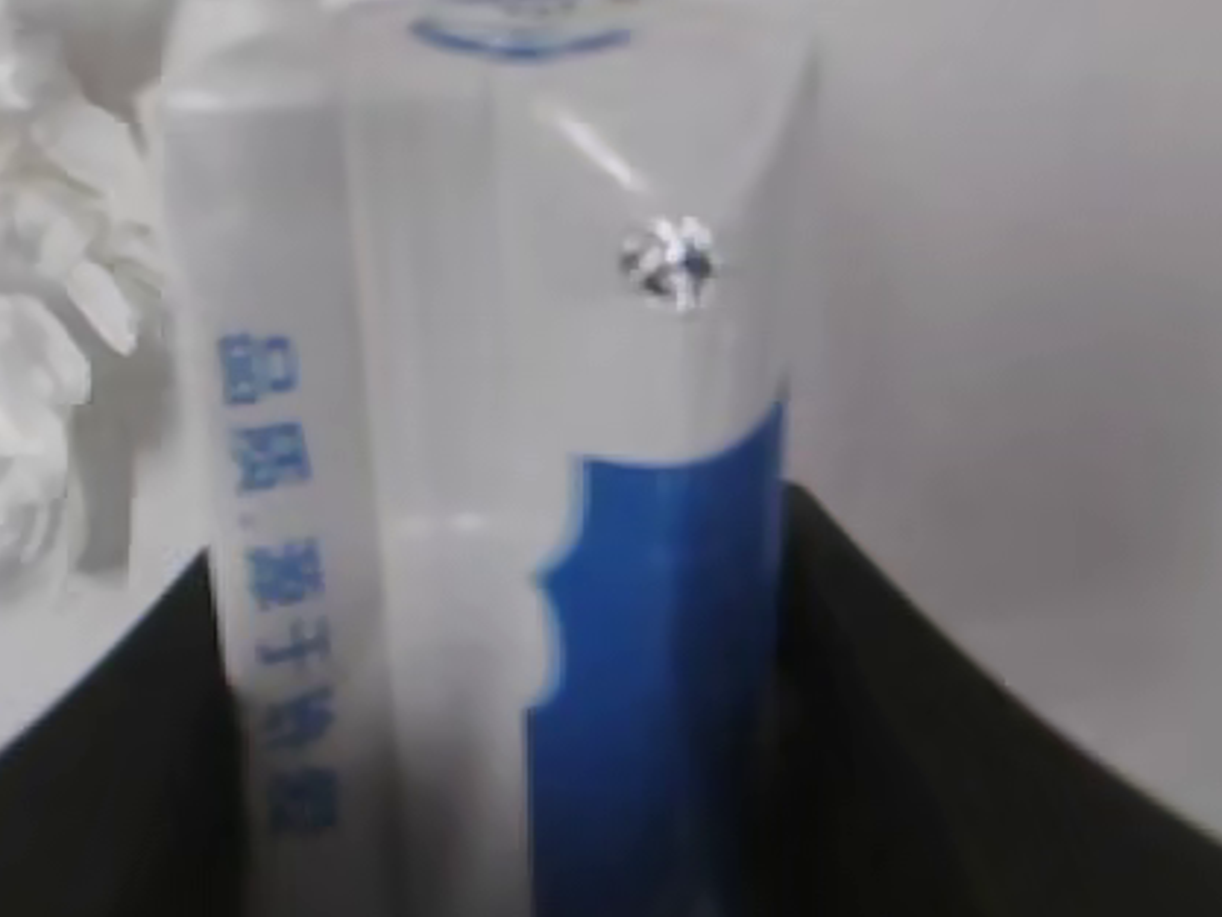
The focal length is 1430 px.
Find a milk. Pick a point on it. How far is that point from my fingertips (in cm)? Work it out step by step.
Where the fingertips would meet: pixel (529, 605), depth ≈ 12.1 cm
Milk: pixel (476, 534), depth ≈ 8.8 cm
Ahead = object depth - fingertip depth = 8.8 - 12.1 = -3.3 cm
Right of the fingertips ≈ -0.3 cm
Down from the fingertips ≈ -1.1 cm
Straight-line distance = sqrt(ahead^2 + right^2 + down^2) = sqrt((-3.3)^2 + (-0.3)^2 + (-1.1)^2) = 3.5 cm
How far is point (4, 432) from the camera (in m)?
0.232
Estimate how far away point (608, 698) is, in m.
0.089
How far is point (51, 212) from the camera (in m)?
0.216
